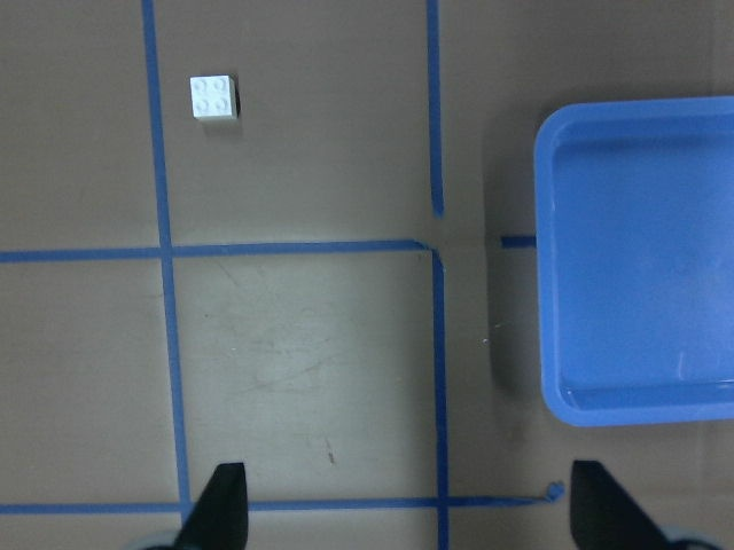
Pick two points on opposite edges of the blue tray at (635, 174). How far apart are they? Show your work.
True size ≈ 23.3 cm
Edges: (634, 102), (634, 423)
Size in the image = 423 - 102 = 321 px
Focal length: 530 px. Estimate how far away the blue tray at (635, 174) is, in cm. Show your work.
Distance from the camera = focal length · true size / size in the image = 530 · 23.3 / 321 = 38.5 cm
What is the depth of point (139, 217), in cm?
41.3
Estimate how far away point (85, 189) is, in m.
0.411
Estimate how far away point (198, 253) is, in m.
0.416
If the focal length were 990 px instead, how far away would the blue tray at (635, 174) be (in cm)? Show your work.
Distance from the camera = focal length · true size / size in the image = 990 · 23.3 / 321 = 71.9 cm
